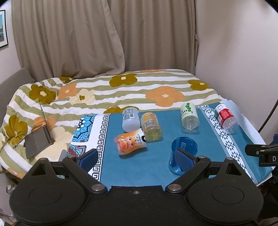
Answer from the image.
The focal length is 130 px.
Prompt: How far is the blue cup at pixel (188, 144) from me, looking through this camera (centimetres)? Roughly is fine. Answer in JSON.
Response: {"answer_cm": 30}

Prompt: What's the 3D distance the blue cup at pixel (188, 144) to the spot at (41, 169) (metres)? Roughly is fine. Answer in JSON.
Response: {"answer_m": 0.30}

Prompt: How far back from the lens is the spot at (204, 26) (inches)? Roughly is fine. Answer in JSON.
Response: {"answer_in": 36}

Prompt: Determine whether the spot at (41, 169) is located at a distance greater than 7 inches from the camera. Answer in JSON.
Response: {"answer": false}

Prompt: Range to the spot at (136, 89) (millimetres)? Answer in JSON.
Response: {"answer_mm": 1038}

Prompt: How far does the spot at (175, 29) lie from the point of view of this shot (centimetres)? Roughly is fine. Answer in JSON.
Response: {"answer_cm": 114}

